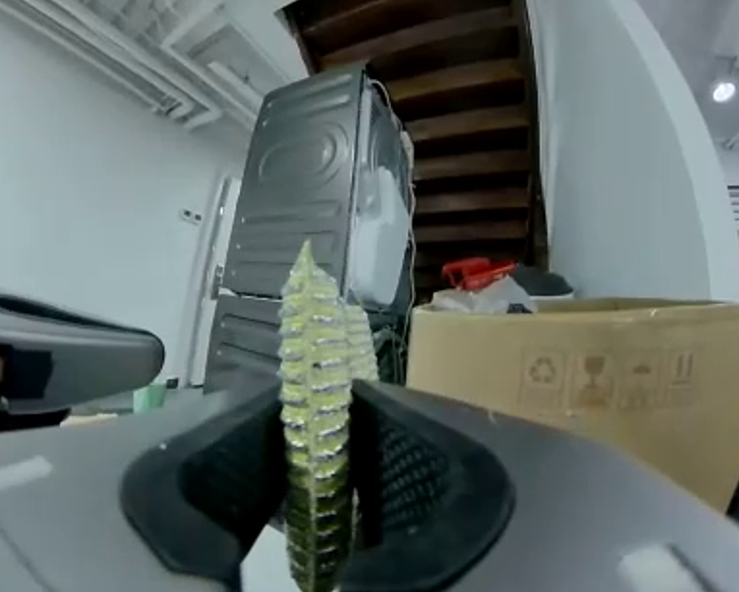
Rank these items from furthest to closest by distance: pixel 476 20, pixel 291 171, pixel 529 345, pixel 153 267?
pixel 153 267
pixel 476 20
pixel 291 171
pixel 529 345

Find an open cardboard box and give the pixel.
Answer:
(610, 372)

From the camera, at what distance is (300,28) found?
3.969ft

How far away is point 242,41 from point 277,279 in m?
1.715

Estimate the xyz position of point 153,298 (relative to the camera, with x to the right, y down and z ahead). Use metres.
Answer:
(-1.692, 0.089, 1.968)

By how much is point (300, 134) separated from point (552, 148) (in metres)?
1.663

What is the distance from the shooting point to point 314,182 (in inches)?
32.19

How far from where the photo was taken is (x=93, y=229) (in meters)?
1.445

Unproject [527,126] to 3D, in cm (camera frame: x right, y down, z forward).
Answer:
(93.7, -91.6, 141.4)

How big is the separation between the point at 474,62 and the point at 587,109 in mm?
728

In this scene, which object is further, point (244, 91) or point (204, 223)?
point (204, 223)

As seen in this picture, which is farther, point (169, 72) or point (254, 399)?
point (169, 72)

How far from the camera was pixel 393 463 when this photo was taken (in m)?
0.086

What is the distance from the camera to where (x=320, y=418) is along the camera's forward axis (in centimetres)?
8.9

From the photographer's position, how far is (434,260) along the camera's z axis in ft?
7.946

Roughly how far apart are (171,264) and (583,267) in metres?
2.782

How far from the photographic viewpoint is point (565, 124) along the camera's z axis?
1233 mm

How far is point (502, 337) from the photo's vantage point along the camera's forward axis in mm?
352
